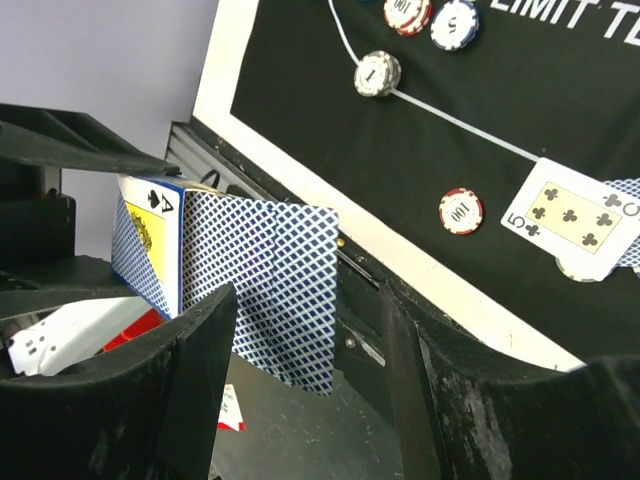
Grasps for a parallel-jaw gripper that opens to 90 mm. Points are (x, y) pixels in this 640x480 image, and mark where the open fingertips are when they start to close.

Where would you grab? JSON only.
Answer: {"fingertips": [[370, 108], [394, 44]]}

